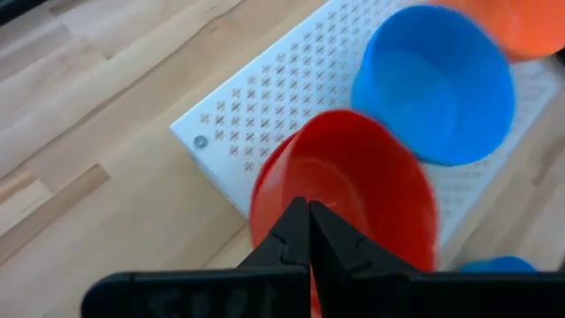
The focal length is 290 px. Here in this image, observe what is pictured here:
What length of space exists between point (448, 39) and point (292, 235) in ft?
0.755

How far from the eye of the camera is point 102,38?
0.334 m

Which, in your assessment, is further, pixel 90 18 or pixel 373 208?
pixel 90 18

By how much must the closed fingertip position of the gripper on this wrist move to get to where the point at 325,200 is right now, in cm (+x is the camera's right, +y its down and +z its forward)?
(1.8, 0.7, 8.7)

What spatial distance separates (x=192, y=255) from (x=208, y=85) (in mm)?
202

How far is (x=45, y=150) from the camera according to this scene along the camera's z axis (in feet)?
0.991

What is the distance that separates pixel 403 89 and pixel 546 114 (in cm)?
40.2

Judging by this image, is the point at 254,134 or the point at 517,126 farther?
the point at 517,126

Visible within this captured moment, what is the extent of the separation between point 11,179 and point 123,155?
0.352 feet

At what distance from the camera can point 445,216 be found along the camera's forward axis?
0.240m

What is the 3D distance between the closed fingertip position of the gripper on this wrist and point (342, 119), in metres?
0.083

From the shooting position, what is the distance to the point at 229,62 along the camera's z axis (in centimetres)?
36.3

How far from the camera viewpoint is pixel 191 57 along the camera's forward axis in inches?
13.91

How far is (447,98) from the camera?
0.247 meters

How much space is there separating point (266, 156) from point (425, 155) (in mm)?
110

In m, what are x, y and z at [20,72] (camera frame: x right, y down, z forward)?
(-0.289, -0.097, 0.309)

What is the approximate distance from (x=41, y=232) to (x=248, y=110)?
0.257 m

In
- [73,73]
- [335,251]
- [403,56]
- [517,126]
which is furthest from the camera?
[73,73]

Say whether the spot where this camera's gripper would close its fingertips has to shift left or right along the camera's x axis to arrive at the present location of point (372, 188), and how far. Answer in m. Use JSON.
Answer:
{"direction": "right", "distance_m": 0.051}

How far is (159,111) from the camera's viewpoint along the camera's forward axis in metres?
0.334

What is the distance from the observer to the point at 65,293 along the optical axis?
28.5 centimetres

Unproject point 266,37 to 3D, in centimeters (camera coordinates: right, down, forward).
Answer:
(-2.5, -16.6, 38.0)

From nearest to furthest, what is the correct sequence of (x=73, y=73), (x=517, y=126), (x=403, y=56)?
(x=403, y=56), (x=517, y=126), (x=73, y=73)

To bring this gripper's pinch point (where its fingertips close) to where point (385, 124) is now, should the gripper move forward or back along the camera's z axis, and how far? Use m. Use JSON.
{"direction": "forward", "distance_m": 0.075}

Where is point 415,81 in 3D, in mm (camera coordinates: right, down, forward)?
(110, -68, 241)

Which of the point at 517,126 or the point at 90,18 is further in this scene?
the point at 90,18

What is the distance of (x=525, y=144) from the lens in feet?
1.462
